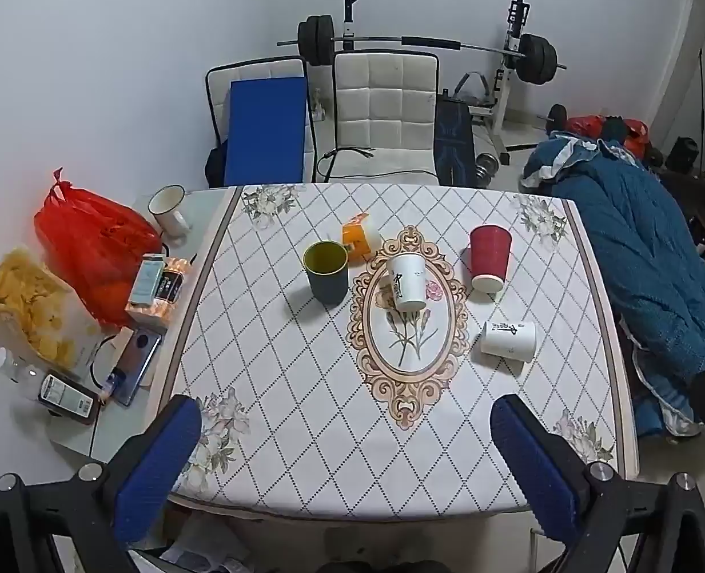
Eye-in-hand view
### Tell me how far into the scene the point at (354, 94) sits, measured from the camera. I need it in cm. Format: JSON
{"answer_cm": 121.5}

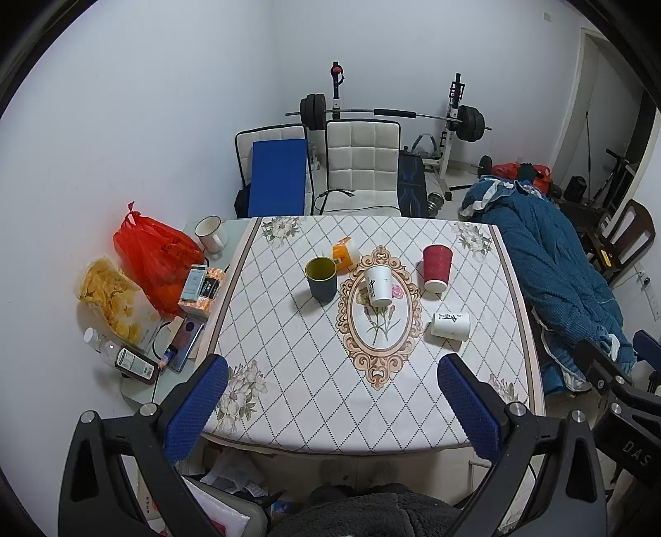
### Tell me how far into the scene the point at (399, 460) sits, measured from the camera. I need it in cm. Format: JSON
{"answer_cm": 95.0}

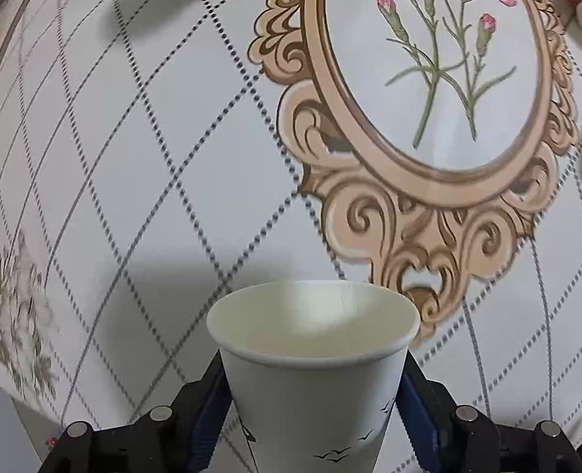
### Tell me how far into the scene the point at (352, 98) sits, measured from the camera. I need it in cm. Format: JSON
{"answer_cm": 14.5}

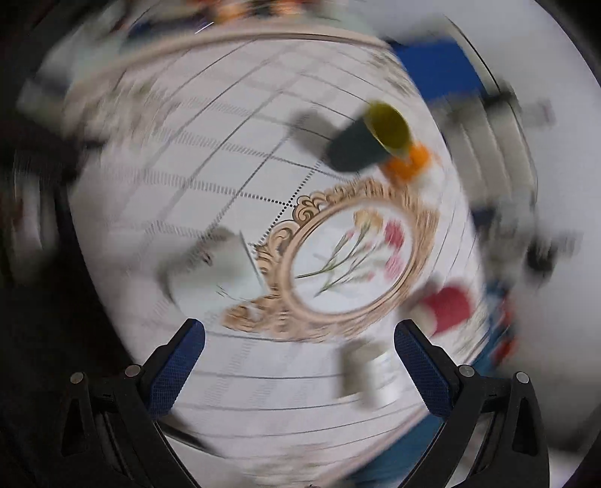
### Tell me how far into the scene the point at (475, 305) sits, measured from the camera. I need it in cm. Format: JSON
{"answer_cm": 44.1}

